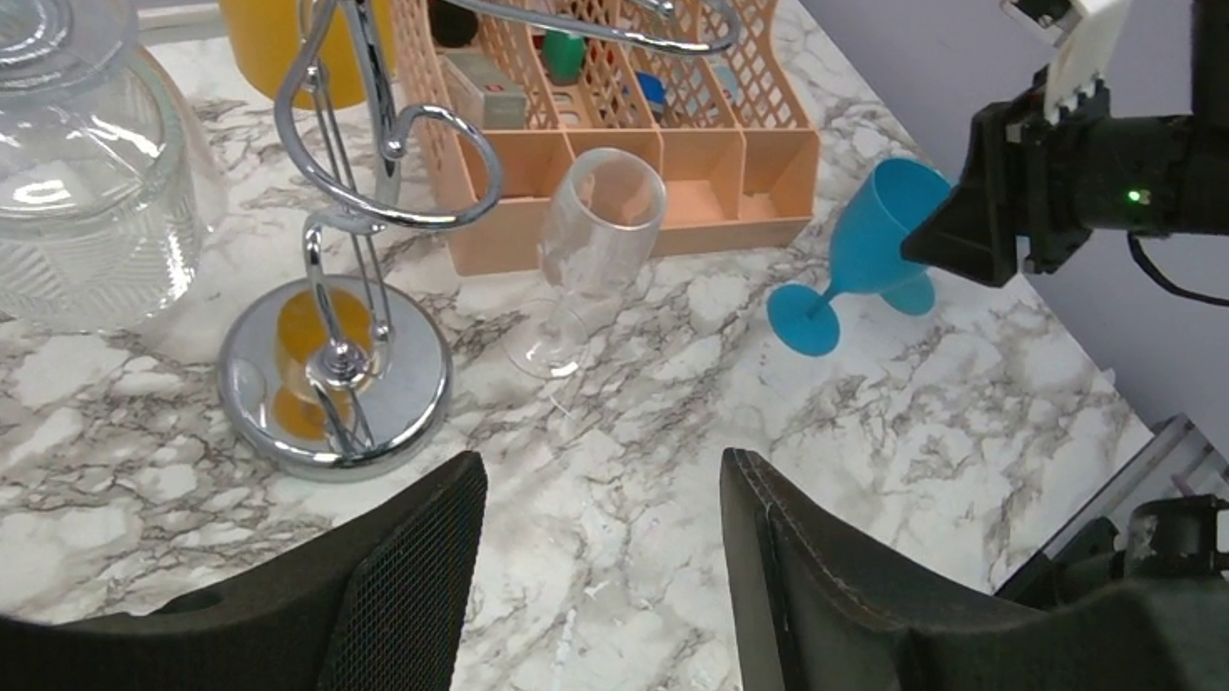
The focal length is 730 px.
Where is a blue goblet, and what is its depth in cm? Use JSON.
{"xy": [902, 191], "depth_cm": 55.1}
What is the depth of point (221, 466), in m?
0.437
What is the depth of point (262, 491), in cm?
43.9
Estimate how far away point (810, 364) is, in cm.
63.5
